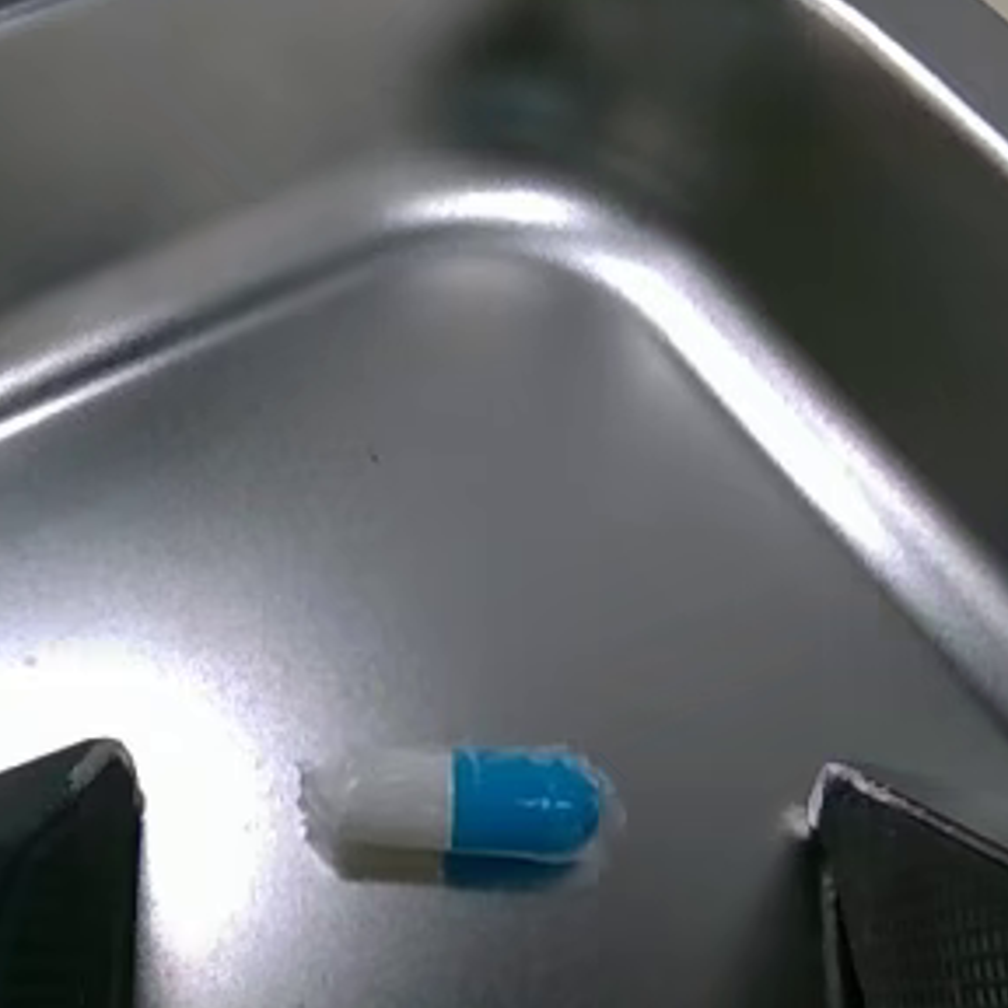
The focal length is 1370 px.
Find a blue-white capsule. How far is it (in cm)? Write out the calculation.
Location: (481, 803)
Endpoints: (302, 806), (607, 806)
Apparent size = 607 − 302 = 305 px
Physical size ≈ 2.3 cm
Distance = focal length × physical size ÷ apparent size = 1370 × 2.3 ÷ 305 = 10.3 cm
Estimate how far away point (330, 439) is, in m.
0.123
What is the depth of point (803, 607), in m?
0.118
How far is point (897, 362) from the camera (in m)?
0.116
